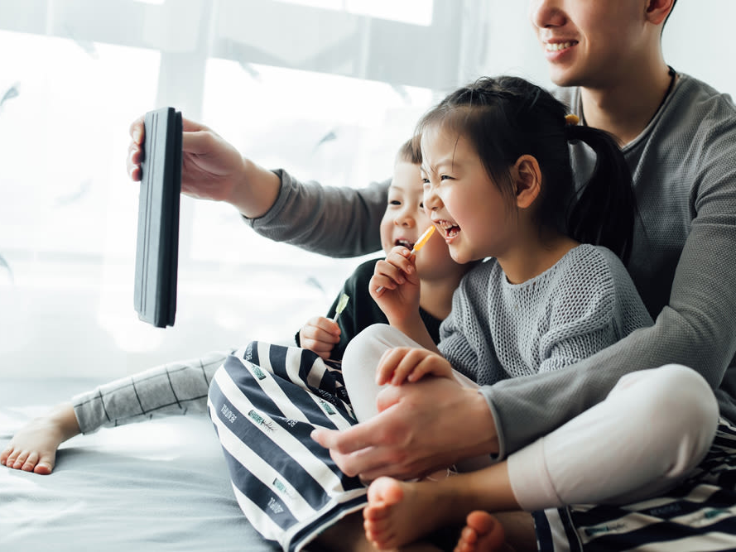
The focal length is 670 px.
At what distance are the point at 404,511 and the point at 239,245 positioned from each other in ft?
3.55

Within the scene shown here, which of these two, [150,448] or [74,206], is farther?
[74,206]

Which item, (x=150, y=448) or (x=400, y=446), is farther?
(x=150, y=448)

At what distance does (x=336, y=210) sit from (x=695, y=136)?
0.59 metres

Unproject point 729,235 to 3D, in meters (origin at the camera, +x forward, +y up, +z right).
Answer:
(0.76, 0.05, 0.41)

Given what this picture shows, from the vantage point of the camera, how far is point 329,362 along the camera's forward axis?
92 cm

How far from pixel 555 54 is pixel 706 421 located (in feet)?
1.75

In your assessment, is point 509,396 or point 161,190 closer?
point 509,396

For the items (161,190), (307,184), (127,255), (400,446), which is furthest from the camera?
(127,255)

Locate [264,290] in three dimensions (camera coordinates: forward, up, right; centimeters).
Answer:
(160, -3, -24)

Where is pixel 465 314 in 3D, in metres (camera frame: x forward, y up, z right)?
(0.93, -0.05, 0.14)

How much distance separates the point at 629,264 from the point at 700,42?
94cm

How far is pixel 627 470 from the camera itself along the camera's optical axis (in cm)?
54

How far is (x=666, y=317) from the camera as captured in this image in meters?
0.69

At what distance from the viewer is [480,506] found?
0.59 m

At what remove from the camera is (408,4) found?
1.64 metres

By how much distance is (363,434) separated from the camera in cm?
61

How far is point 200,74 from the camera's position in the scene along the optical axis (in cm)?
147

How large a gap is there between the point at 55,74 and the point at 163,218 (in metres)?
0.84

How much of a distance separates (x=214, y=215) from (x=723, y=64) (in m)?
1.20

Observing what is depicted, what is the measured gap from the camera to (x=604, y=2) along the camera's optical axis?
825 mm

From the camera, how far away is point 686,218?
2.81 ft

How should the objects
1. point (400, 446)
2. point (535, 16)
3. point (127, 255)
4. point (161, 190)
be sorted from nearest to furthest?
point (400, 446) < point (161, 190) < point (535, 16) < point (127, 255)
